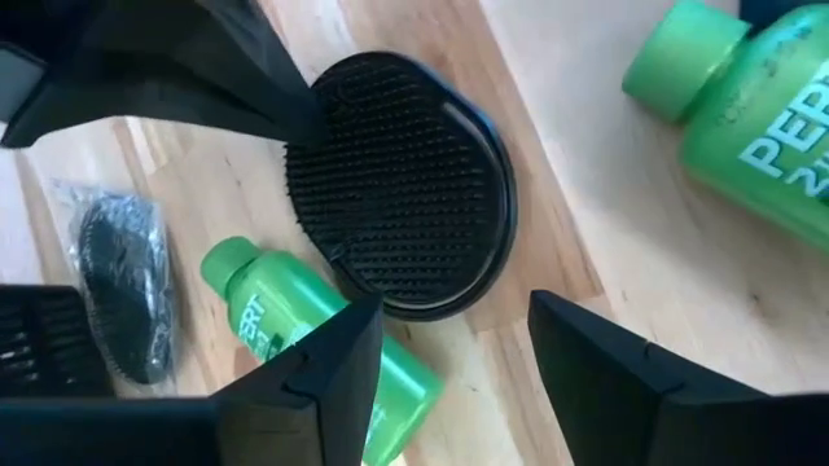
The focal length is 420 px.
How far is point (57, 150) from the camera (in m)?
0.239
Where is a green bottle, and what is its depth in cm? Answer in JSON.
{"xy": [277, 295], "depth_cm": 14.5}
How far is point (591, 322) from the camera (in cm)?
8.4
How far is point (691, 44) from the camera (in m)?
0.089
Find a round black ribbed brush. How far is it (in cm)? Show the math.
Position in the image: (402, 189)
Edges: (325, 71), (478, 296)
Size in the image = √((478 - 325)² + (296 - 71)²) = 272 px
True size ≈ 9.6 cm
Depth = focal length · true size / size in the image = 420 · 9.6 / 272 = 14.8 cm
